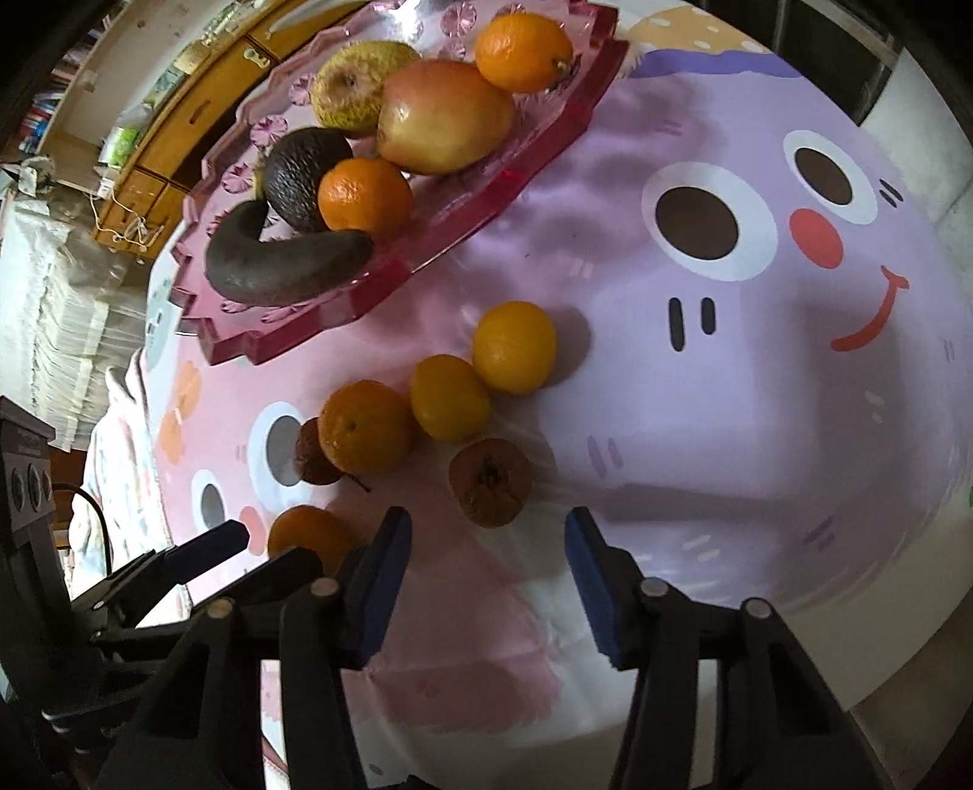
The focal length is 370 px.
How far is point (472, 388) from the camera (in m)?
0.136
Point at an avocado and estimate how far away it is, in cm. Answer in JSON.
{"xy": [295, 166], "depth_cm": 14.4}
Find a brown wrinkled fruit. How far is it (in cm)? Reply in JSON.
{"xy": [312, 467], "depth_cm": 15.7}
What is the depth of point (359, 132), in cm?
16.3
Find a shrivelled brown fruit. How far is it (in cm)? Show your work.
Position in the image: (491, 478)
Edge pixels: (474, 443), (512, 520)
Apparent span = √((512 − 474)² + (520 − 443)²) = 86 px
Physical span ≈ 3.1 cm
Depth = focal length × physical span / apparent span = 370 × 3.1 / 86 = 13.3 cm
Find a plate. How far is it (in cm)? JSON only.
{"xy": [545, 132], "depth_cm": 8.1}
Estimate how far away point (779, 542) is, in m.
0.114
